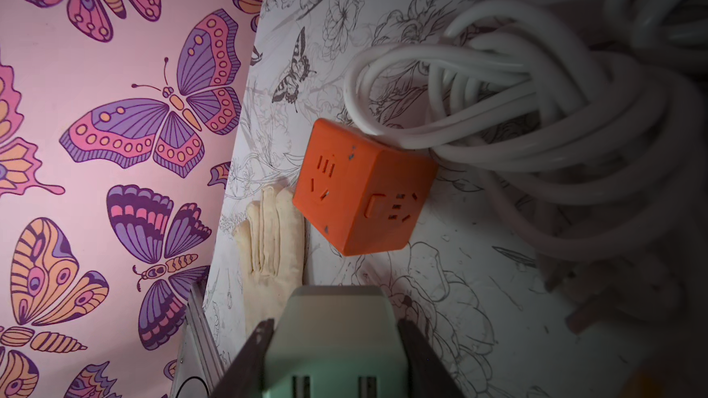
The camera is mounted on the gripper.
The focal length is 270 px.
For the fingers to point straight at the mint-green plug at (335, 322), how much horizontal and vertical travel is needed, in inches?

0.0 inches to the left and 0.6 inches up in the end effector's frame.

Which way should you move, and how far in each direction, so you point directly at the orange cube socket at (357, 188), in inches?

Adjust 0.4 inches to the right and 0.9 inches up.

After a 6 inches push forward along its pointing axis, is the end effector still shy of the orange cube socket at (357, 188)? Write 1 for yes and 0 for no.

0

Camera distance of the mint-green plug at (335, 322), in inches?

I'd estimate 3.3 inches.

